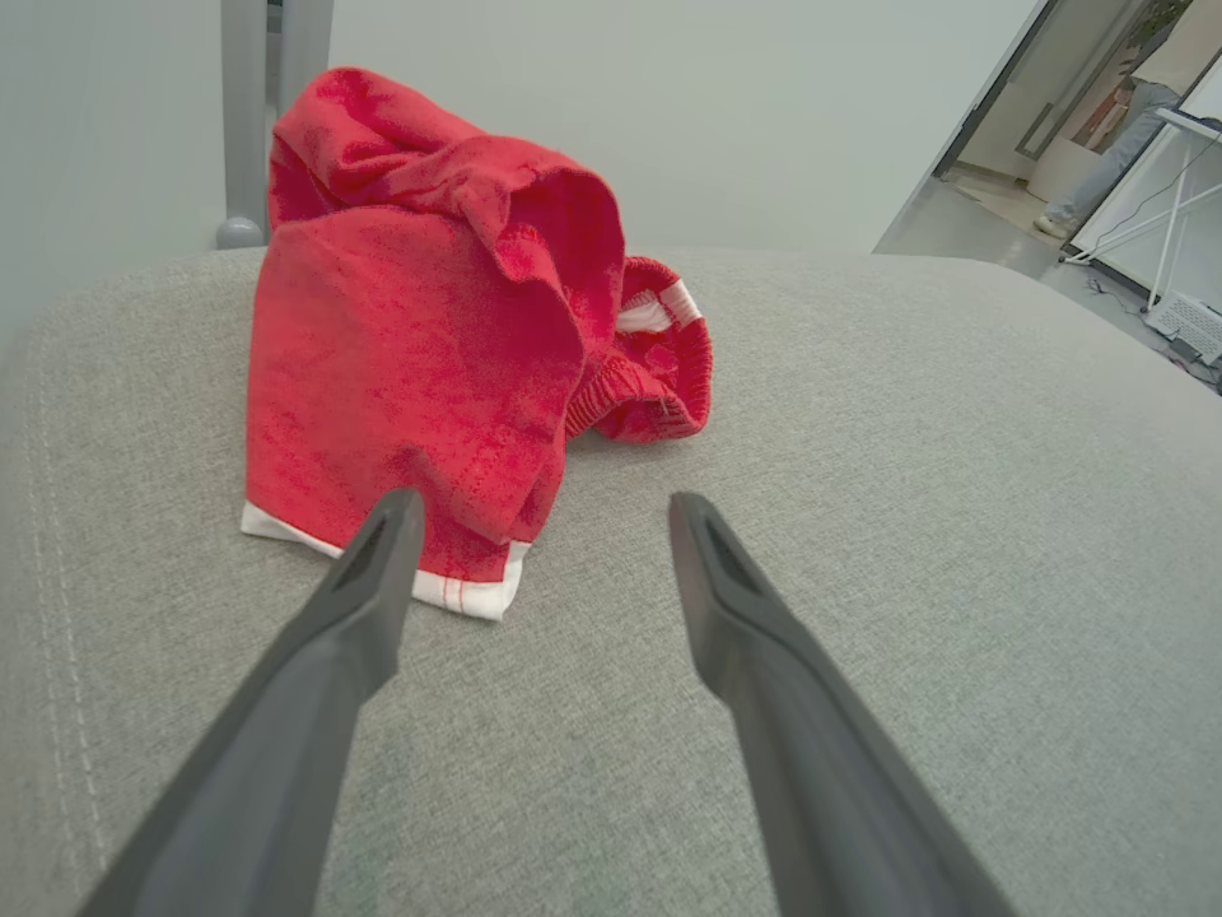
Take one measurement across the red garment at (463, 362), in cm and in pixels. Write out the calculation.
Real size ≈ 15.8 cm
Edges: (259, 282), (658, 439)
Size in the image = √((658 - 259)² + (439 - 282)²) = 429 px
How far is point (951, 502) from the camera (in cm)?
28.5
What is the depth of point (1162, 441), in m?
0.415
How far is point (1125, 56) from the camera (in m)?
3.269
